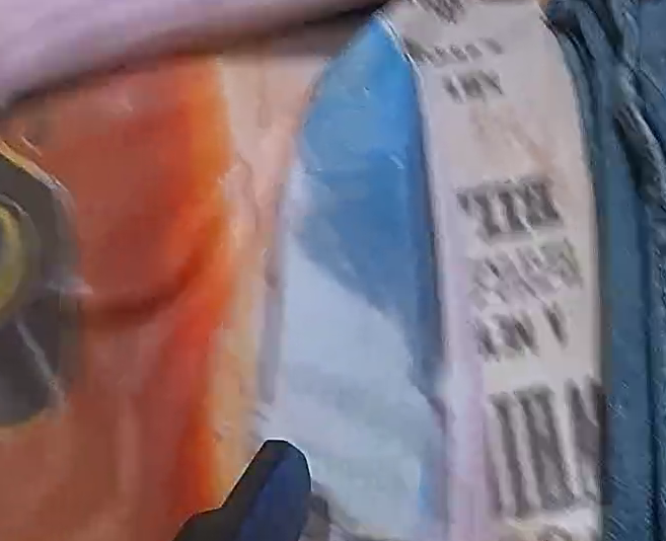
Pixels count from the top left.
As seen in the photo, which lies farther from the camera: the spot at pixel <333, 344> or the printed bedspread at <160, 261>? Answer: The printed bedspread at <160, 261>
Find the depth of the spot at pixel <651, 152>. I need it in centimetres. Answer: 13.7 centimetres
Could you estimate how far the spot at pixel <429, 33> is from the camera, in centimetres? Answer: 24.4 centimetres
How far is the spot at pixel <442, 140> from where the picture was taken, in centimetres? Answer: 19.1 centimetres
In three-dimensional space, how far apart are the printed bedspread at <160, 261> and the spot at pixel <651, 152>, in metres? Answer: 0.163 metres
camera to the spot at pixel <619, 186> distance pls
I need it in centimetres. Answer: 14.6 centimetres
